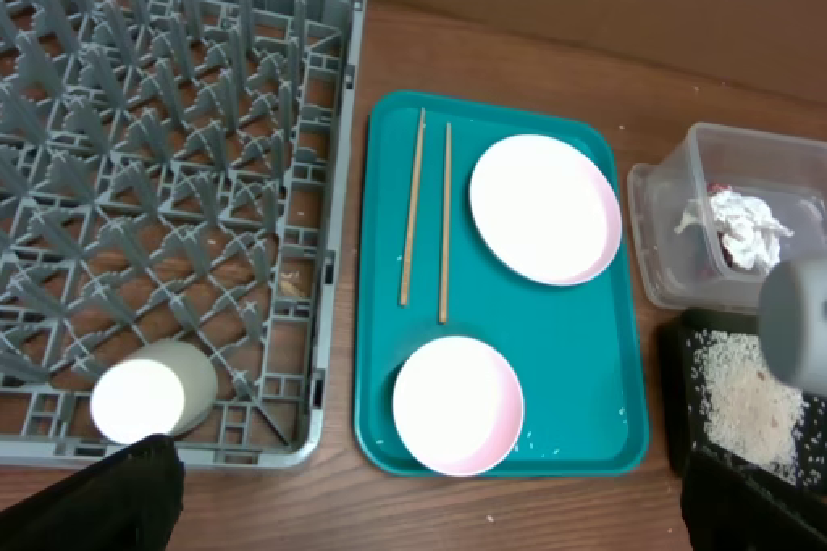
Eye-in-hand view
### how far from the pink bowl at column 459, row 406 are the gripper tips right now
39.5 cm

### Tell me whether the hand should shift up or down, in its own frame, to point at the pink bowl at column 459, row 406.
down

